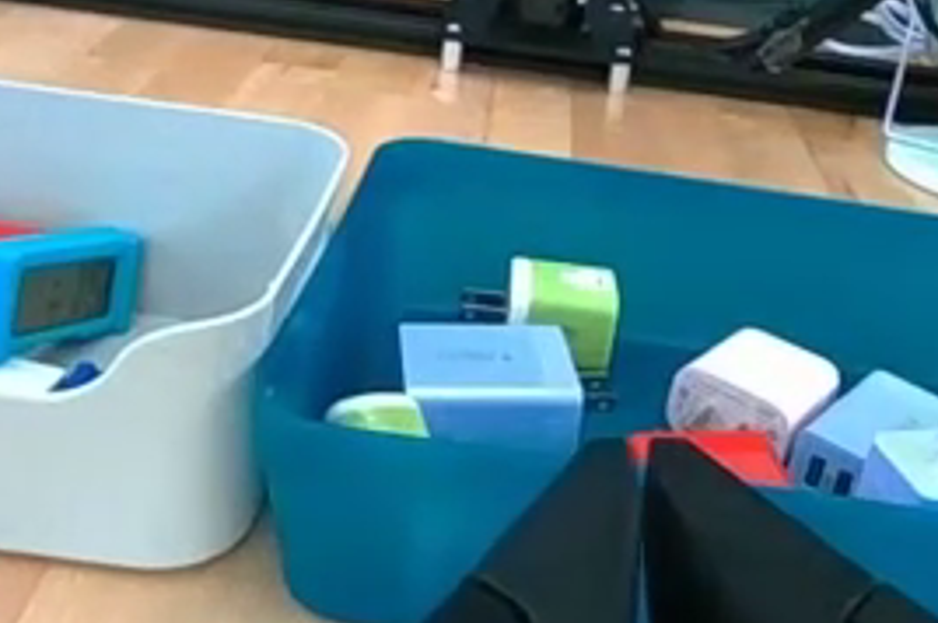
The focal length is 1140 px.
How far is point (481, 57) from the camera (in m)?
0.728
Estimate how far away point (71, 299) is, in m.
0.367
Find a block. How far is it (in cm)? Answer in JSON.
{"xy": [495, 386], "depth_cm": 34.8}
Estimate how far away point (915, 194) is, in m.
0.633
